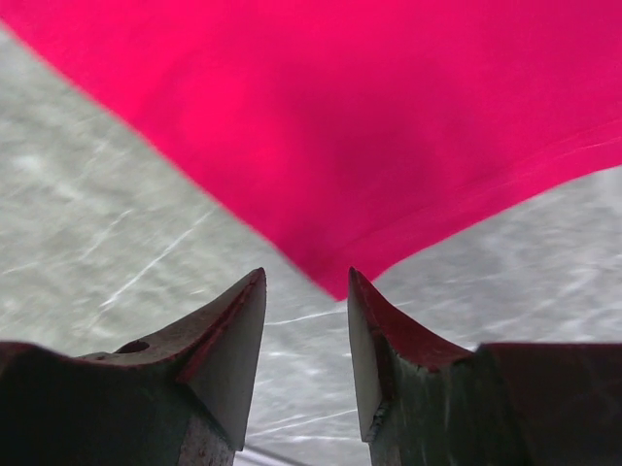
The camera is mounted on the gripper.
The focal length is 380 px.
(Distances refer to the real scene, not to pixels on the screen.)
Euclidean point (x=221, y=256)–point (x=283, y=169) - 2.1 in.
point (x=347, y=415) camera distance - 11.2 in.
farther target (point (x=307, y=164), point (x=103, y=267)) - Point (x=103, y=267).
estimated 3D distance, point (x=103, y=267) to point (x=438, y=212) - 5.7 in.
sensor-to-point (x=221, y=256) distance - 6.5 in.
point (x=283, y=169) depth value - 5.5 in.
range point (x=127, y=99) to point (x=347, y=415) - 10.1 in.
